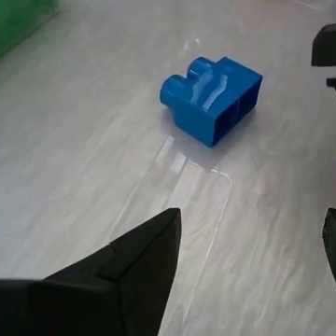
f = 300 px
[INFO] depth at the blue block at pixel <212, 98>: 20.9 centimeters
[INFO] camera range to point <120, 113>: 24.6 centimeters
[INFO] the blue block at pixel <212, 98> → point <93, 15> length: 19.6 centimeters
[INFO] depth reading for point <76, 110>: 24.9 centimeters
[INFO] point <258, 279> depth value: 16.5 centimeters
